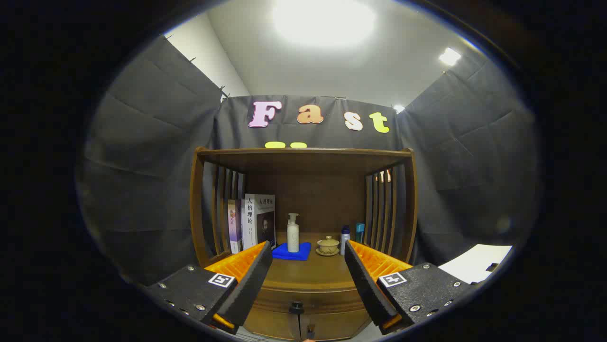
Camera distance of the folded blue cloth at x=291, y=251? A rough figure will do. -> About 50 cm.
Tell me if the white pump bottle at x=293, y=232 is beyond 30 cm from the camera. -> Yes.
Find the distance between the lidded ceramic cup at x=328, y=245 and the camera. A rough figure will do. -> About 49 cm.
What's the depth of pixel x=353, y=77 in this frame? A rough figure will do. -> About 202 cm.
In terms of distance from the camera, does pixel x=320, y=175 exceed pixel x=388, y=238? -> Yes.
The folded blue cloth at x=291, y=251 to the white pump bottle at x=293, y=232, how far? A rough figure will do. -> About 8 cm.
Please report the distance between the lens and pixel x=219, y=255. A rough figure will do. -> About 38 cm.
If you measured from the camera, would pixel x=368, y=99 or pixel x=218, y=180 be closer? -> Pixel x=218, y=180.
